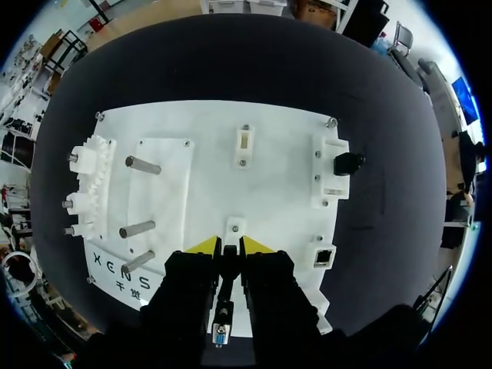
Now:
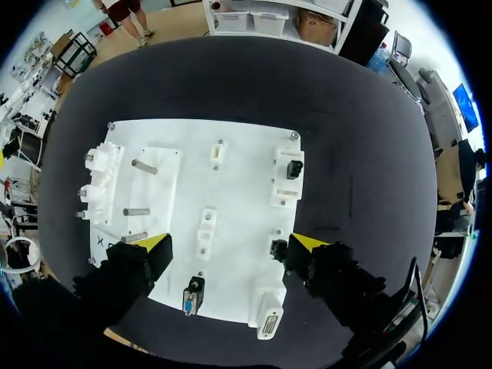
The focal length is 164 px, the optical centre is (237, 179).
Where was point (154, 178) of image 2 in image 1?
[158, 180]
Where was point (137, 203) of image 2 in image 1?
[138, 214]
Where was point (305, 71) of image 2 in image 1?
[327, 53]
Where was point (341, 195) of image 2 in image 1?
[376, 190]
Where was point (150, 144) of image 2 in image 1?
[150, 135]
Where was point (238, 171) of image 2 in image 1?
[271, 165]
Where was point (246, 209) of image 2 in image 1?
[282, 214]
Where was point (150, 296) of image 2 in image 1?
hidden
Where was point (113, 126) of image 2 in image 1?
[102, 116]
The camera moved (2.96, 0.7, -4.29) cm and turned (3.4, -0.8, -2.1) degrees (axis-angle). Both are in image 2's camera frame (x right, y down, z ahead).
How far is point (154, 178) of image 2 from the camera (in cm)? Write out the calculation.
Same point in image 1: (158, 180)
Lens distortion: too large to triangulate
Estimated depth ≈ 17.7 cm
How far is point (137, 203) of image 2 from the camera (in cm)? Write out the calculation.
Same point in image 1: (138, 214)
Lens distortion: too large to triangulate
Estimated depth ≈ 17.4 cm
